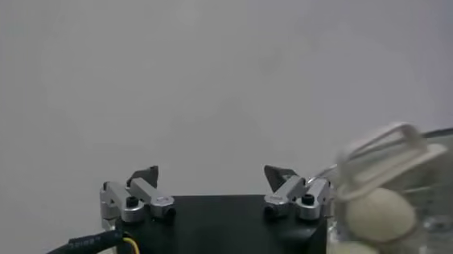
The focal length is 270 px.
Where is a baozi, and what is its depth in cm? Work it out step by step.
Pixel: (379, 214)
Endpoints: (350, 230), (409, 203)
Apparent span = √((409 − 350)² + (230 − 203)²) = 65 px
Real span ≈ 7.8 cm
Distance from the camera = focal length × real span ÷ apparent span = 270 × 7.8 ÷ 65 = 32.4 cm
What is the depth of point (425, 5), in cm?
60.9
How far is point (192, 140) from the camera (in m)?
0.589
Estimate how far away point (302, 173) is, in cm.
58.1
